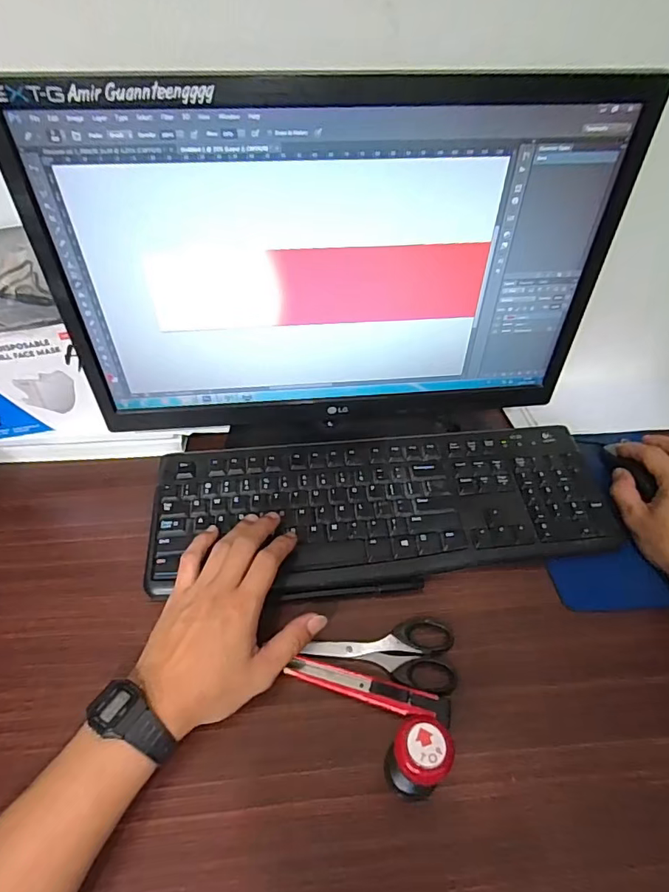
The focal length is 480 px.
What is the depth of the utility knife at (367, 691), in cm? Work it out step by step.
Edges: (287, 665), (450, 715)
True span parallel to the image plane ≈ 13.1 cm
Span in the image = √((450 - 287)² + (715 - 665)²) = 170 px
Depth = focal length · true span / span in the image = 480 · 13.1 / 170 = 37.0 cm
